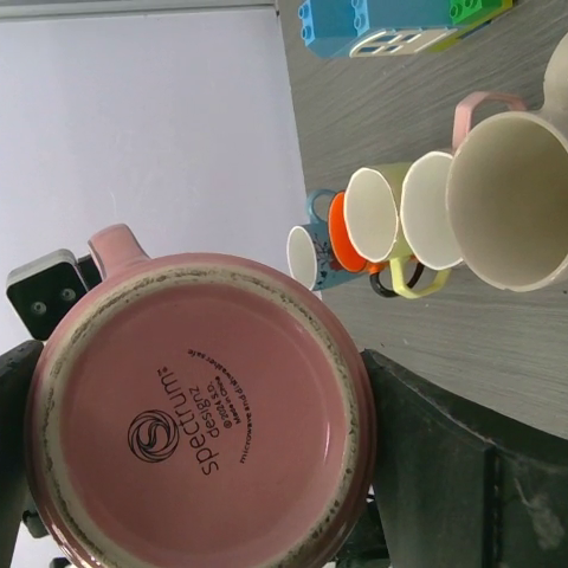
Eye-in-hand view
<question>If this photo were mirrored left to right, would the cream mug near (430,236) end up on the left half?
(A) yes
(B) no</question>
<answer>A</answer>
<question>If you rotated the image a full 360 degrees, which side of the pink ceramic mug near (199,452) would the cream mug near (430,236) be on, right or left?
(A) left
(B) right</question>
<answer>B</answer>
